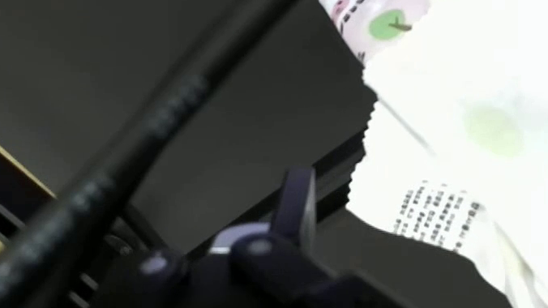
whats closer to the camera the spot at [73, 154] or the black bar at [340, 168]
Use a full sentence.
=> Depth-wise, of the spot at [73, 154] and the black bar at [340, 168], the nearer is the black bar at [340, 168].
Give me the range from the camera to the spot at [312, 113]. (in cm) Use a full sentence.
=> The spot at [312, 113] appears at a camera distance of 46.1 centimeters.
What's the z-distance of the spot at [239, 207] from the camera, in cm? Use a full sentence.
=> The distance from the camera to the spot at [239, 207] is 51.5 centimeters.
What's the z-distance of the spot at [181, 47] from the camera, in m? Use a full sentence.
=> The spot at [181, 47] sits 0.467 meters from the camera.
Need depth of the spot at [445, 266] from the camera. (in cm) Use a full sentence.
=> Along the camera's viewing axis, the spot at [445, 266] is 48.6 centimeters out.
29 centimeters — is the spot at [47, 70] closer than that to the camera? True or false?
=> false
